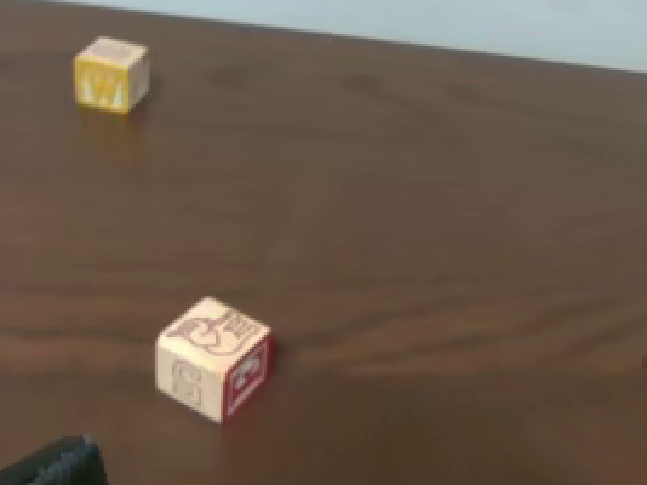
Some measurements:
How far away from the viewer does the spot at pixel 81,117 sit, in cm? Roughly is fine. About 47cm.
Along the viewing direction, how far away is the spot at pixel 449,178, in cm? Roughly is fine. About 47cm.
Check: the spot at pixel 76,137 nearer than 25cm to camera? No.
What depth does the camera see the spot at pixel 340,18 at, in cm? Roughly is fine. About 64cm.
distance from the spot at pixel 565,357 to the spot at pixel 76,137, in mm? About 285mm.
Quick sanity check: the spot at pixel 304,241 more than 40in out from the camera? No.
